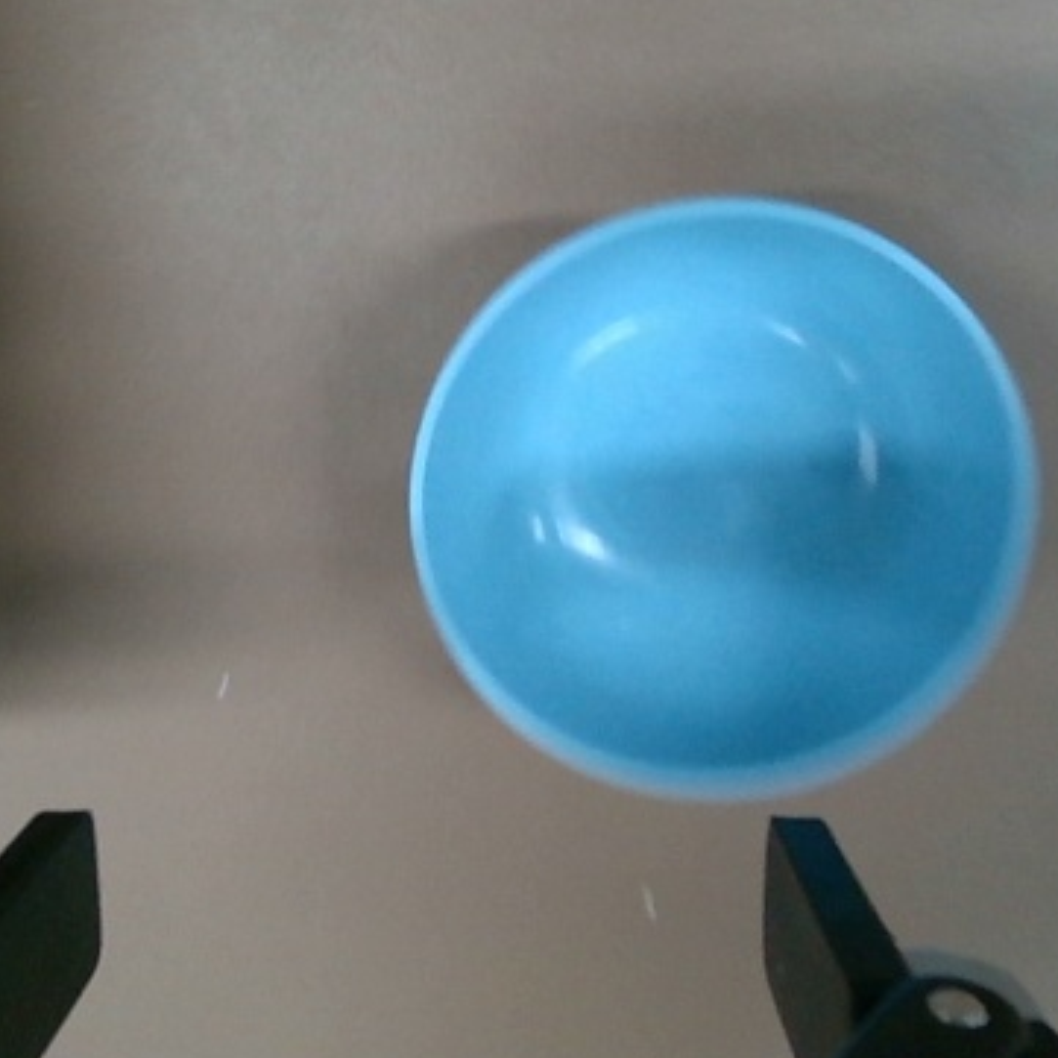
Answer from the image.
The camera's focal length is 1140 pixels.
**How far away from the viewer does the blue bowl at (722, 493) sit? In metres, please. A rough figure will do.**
0.29m

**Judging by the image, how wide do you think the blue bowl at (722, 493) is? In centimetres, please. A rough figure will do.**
14cm

